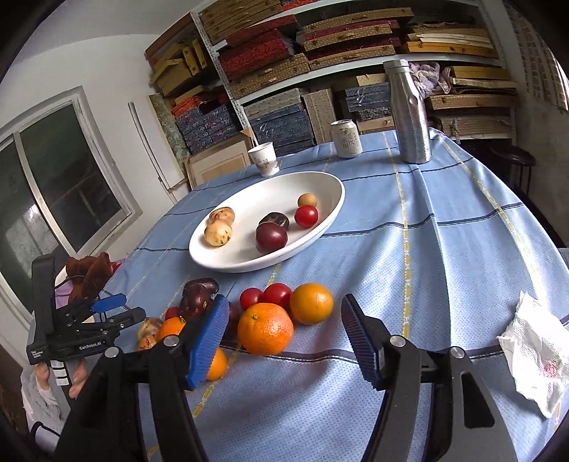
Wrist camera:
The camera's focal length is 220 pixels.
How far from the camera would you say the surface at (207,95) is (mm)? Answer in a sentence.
From the viewpoint of this photo, the surface at (207,95) is 1472 mm away.
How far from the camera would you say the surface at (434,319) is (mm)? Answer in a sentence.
From the viewpoint of this photo, the surface at (434,319) is 137 mm away.
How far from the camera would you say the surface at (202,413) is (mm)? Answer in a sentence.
From the viewpoint of this photo, the surface at (202,413) is 138 mm away.
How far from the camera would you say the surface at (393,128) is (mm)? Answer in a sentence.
From the viewpoint of this photo, the surface at (393,128) is 1075 mm away.
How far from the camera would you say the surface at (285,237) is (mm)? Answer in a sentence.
From the viewpoint of this photo, the surface at (285,237) is 263 mm away.
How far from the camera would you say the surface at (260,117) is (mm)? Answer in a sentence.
From the viewpoint of this photo, the surface at (260,117) is 1299 mm away.
